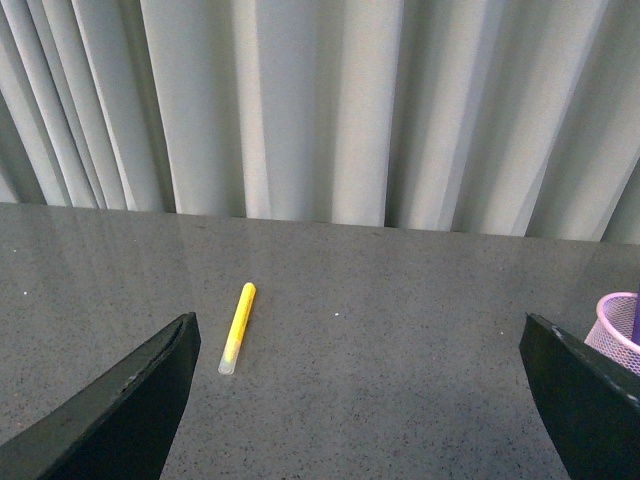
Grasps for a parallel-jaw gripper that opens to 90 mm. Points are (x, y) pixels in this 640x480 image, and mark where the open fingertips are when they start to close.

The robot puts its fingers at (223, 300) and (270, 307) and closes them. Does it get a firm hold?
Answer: Yes

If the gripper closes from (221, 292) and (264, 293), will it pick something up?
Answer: No

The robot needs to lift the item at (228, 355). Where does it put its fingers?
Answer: [[225, 324], [255, 326]]

